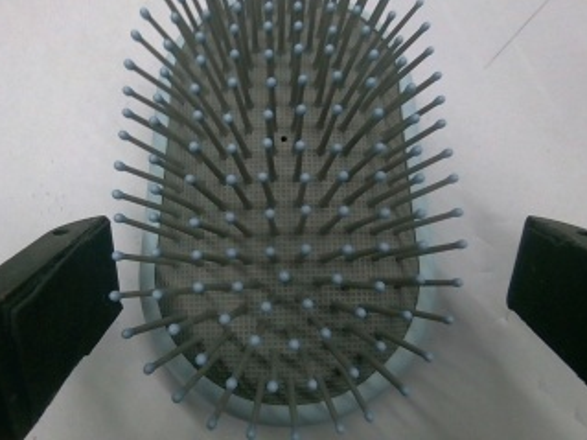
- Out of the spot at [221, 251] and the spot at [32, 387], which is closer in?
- The spot at [32, 387] is closest.
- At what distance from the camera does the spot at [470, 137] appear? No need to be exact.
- It's 5 inches away.
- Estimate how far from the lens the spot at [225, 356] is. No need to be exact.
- About 3 inches from the camera.
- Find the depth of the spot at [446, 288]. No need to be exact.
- It's roughly 4 inches from the lens.
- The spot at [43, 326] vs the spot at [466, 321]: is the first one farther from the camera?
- No.
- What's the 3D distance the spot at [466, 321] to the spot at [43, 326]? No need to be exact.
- Somewhere around 4 inches.
